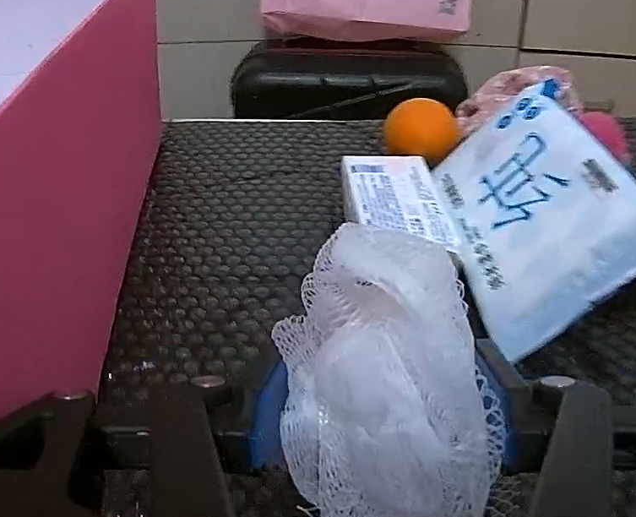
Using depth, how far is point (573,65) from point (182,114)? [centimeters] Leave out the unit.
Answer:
76
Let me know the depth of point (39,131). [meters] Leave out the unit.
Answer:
0.15
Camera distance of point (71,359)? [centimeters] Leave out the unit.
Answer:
17
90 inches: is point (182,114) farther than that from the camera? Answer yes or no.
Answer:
no
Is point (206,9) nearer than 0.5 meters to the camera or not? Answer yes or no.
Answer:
no
